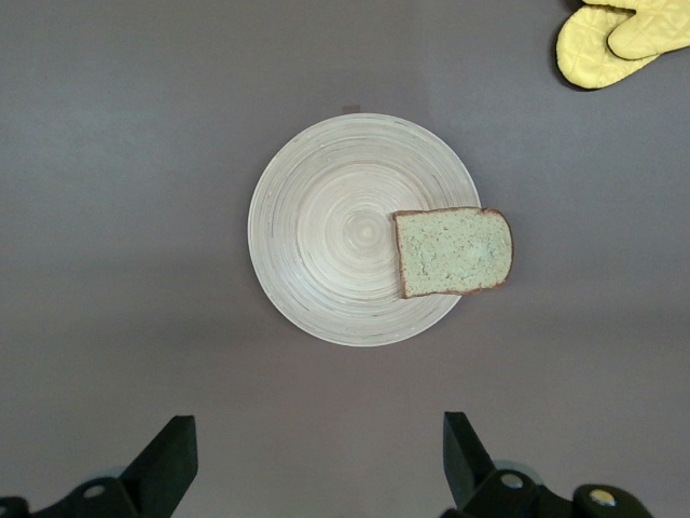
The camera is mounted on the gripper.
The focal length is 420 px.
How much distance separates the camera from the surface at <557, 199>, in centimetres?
56 cm.
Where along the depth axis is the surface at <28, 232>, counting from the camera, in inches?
23 in.
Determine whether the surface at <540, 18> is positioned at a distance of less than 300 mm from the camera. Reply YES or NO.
NO.
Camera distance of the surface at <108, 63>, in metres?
0.54 m.
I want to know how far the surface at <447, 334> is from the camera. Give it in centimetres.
60 cm.
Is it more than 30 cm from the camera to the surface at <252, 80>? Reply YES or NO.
YES.
